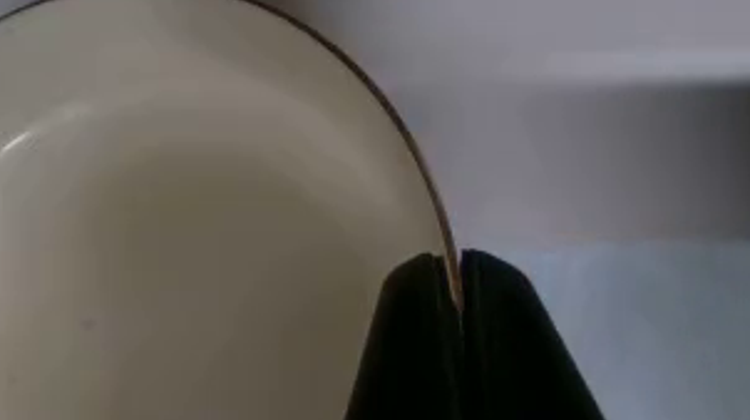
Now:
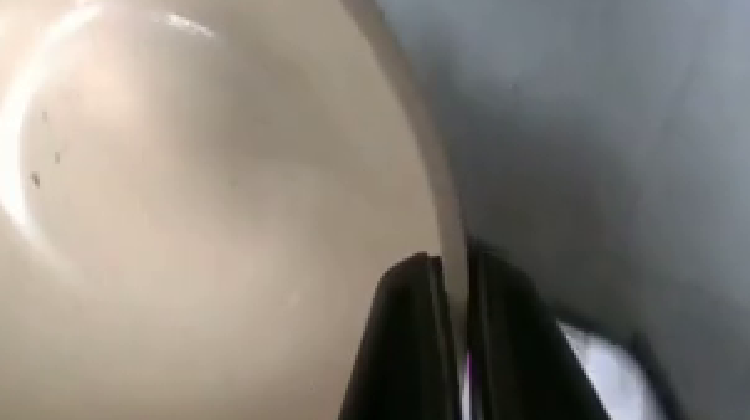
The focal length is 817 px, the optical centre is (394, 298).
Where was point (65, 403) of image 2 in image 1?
out of view
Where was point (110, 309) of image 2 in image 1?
out of view
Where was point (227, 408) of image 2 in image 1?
out of view
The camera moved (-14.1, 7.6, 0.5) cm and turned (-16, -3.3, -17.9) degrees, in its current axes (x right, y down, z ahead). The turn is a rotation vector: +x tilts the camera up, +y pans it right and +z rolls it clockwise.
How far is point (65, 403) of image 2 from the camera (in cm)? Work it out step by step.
Match in image 1: out of view, so can't triangulate
Depth by eye ≈ 18.3 cm
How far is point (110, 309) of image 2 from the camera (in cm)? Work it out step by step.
Match in image 1: out of view, so can't triangulate
Depth by eye ≈ 18.6 cm
